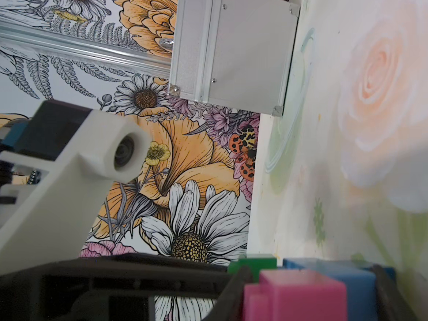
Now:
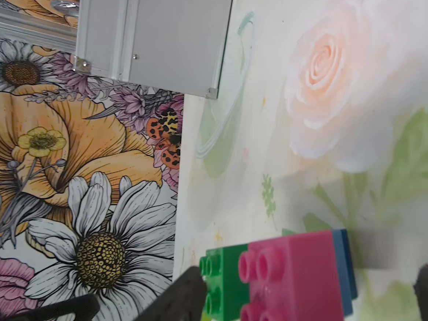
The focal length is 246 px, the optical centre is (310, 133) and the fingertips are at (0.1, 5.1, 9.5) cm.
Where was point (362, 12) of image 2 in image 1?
[424, 4]
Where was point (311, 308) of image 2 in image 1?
out of view
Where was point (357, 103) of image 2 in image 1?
[416, 120]
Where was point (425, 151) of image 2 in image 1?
out of view
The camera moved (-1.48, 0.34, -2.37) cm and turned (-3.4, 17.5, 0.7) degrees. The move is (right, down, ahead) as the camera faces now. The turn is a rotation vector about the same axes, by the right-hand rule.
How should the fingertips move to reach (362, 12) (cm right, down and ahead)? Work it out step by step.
Same point in image 1: (424, 4)
Lens distortion: small
Corrected for the turn = (424, 4) rotated by (3.4, -17.5, -0.7) degrees = (342, -4)
Shift in x = 342 - 362 = -20 px
Pixels from centre = 342 - 310 = 32 px
Depth = (focal length * move right - pixels from centre * move ahead) / shift = (246 * (-1.48) - 32 * (-2.37)) / (-20) = (-364.08 - (-75.84)) / (-20) = -288.24 / (-20) = 14.4 cm
Right of the camera: about 3.1 cm
Down from the camera: about -6.6 cm
Offset = (right, down, depth) - fingertips = (3.1, -6.6, 14.4) - (0.1, 5.1, 9.5) = (3.0, -11.7, 4.9) cm
If I closed now, would that point be between the fingertips? no
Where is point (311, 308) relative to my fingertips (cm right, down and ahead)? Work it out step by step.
Same point in image 1: out of view, so can't triangulate
Depth by eye: about 9.1 cm
Right of the camera: about 0.1 cm
Down from the camera: about 6.0 cm
Offset = (right, down, depth) - fingertips = (0.1, 6.0, 9.1) - (0.1, 5.1, 9.5) = (0.0, 0.9, -0.4) cm
If I closed now, would that point be between the fingertips? yes
